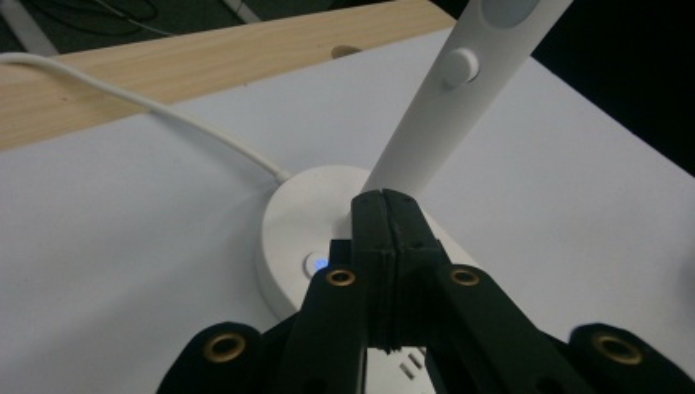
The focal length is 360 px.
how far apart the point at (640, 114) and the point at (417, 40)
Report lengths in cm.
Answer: 42.9
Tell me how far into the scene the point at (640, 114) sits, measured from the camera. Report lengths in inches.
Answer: 22.4
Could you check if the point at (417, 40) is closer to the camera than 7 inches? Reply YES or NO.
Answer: NO
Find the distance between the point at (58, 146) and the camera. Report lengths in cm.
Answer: 19.7
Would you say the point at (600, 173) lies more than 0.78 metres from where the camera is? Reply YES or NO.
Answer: NO
